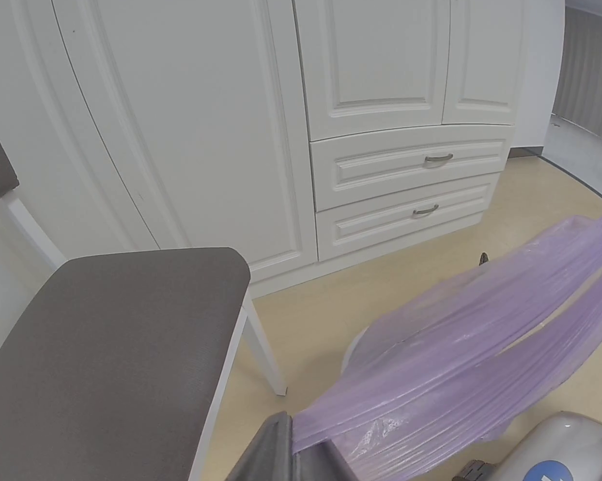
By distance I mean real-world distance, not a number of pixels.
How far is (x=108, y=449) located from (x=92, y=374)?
0.260 ft

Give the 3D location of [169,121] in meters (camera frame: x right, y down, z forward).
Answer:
(-0.239, -0.231, 0.423)

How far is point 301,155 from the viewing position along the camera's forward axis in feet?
1.85

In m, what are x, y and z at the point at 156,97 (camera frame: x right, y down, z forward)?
(-0.251, -0.267, 0.391)

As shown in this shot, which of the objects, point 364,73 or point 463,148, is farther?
point 463,148

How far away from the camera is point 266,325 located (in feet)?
2.31

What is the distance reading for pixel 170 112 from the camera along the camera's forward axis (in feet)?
1.36

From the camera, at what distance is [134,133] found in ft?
1.33

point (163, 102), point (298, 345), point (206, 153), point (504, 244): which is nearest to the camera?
point (163, 102)

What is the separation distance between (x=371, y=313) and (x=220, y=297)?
1.881ft

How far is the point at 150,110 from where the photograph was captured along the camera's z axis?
0.40 meters

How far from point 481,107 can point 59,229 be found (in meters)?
1.16

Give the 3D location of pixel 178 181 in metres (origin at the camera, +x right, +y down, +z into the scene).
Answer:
(-0.250, -0.130, 0.492)

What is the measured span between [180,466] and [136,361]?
0.329 feet

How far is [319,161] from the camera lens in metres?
0.58

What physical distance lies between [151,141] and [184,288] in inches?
13.61

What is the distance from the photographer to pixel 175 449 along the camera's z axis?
12.0 centimetres

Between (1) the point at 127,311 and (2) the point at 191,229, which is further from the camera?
(2) the point at 191,229

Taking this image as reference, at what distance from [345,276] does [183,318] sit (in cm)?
67.0

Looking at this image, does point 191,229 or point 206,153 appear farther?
point 191,229

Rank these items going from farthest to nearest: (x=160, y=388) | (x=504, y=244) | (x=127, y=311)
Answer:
1. (x=504, y=244)
2. (x=127, y=311)
3. (x=160, y=388)

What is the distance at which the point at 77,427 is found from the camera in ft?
0.41

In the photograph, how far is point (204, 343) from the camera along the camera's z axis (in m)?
0.19
